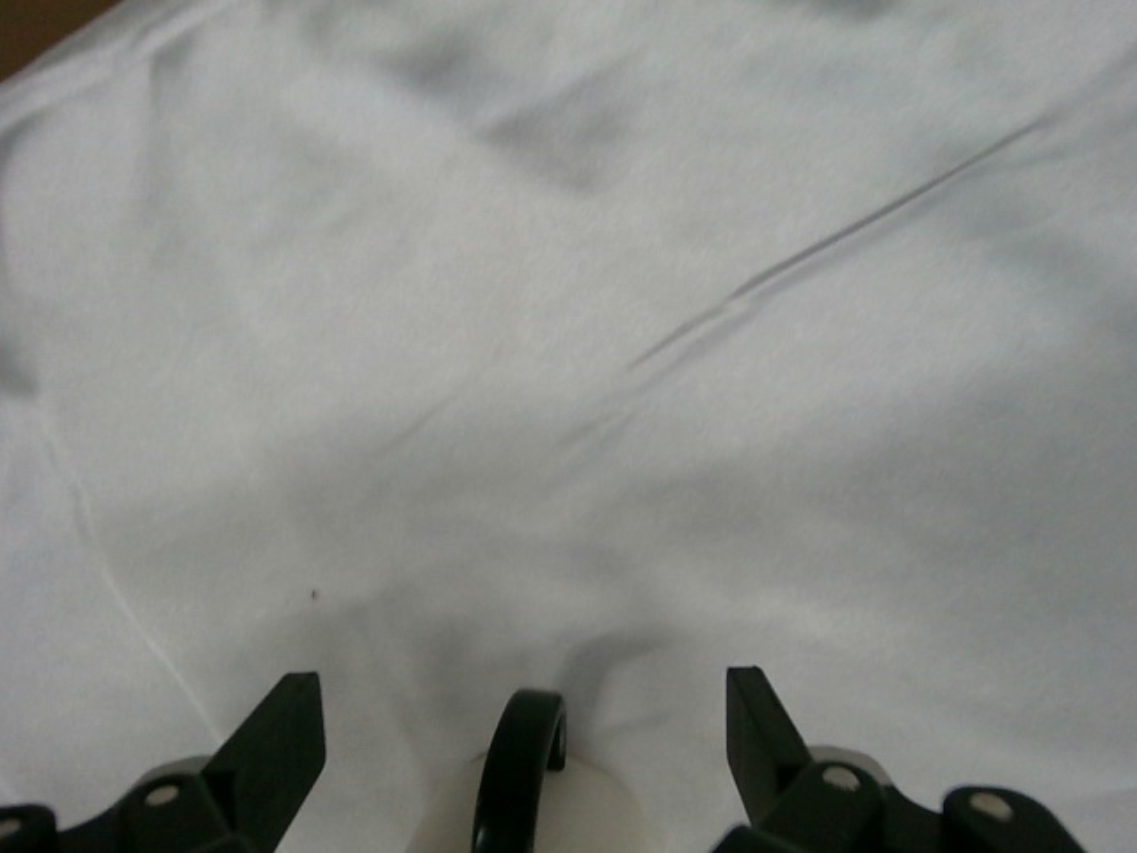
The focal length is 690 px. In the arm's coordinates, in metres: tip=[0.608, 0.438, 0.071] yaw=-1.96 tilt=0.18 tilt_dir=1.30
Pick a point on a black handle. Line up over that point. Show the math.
Black handle: pixel (521, 763)
Spot straight below the gripper: (575, 575)
Offset right in the image ~ -0.004 m
Offset up in the image ~ -0.025 m
Image right, in the arm's axes = (cos(yaw), sin(yaw)) = (cos(-1.96), sin(-1.96)) = (-0.379, -0.925)
Image up, in the arm's axes = (-sin(yaw), cos(yaw)) = (0.925, -0.379)
Move = offset right * image right + offset up * image up = -0.004 * (-0.379, -0.925) + (-0.025) * (0.925, -0.379) = (-0.022, 0.013) m
New position = tip + move = (0.608, 0.438) + (-0.022, 0.013) = (0.586, 0.451) m
Distance to move = sqrt((-0.022)**2 + 0.013**2) = 0.026 m
Lined up to begin with (within 0.02 m)? 0.026 >= 0.02, so no
